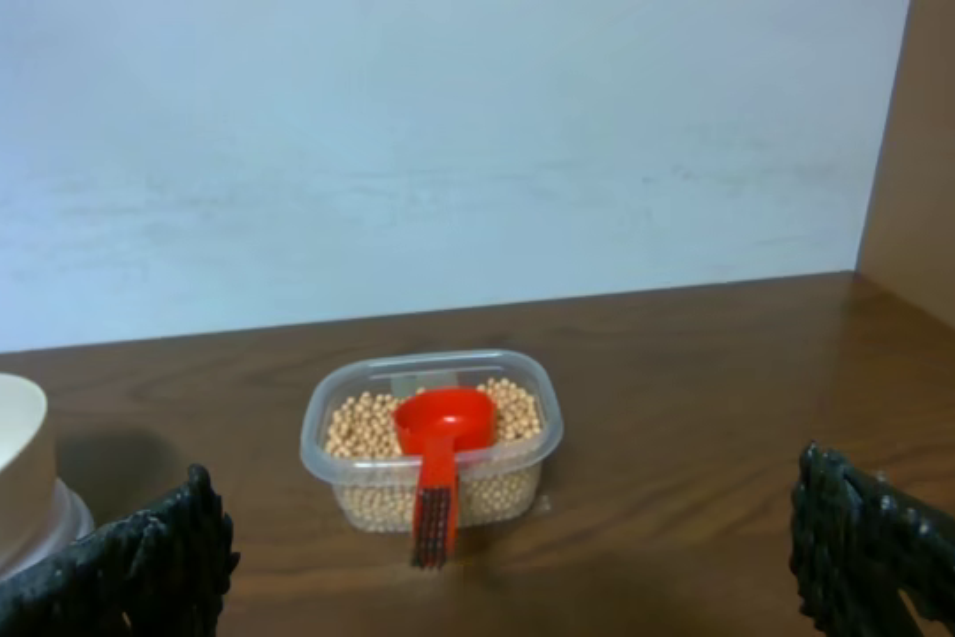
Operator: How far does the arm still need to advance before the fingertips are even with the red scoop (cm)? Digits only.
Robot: 24.7
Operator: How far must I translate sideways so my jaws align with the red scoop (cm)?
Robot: 3.6 left
